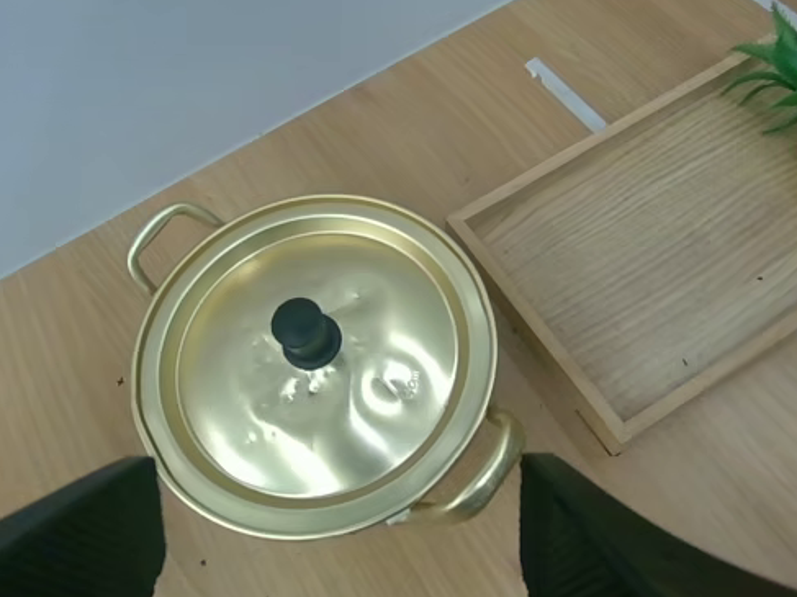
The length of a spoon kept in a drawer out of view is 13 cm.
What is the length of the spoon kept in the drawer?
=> The spoon is 13 cm long.
Set the gripper width for the lid near column 364, row 375: how wide is it? (Unit: centimeters)
=> About 16.8cm
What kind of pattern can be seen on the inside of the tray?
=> It has a wood grain pattern of fine streaks.
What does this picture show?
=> A gold-coloured pot with two handles and a black-knobbed lid sits on a wooden surface beside a shallow wooden tray, with dark gripper fingers at the bottom edge.
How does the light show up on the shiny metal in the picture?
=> It makes bright white reflections on the metal.
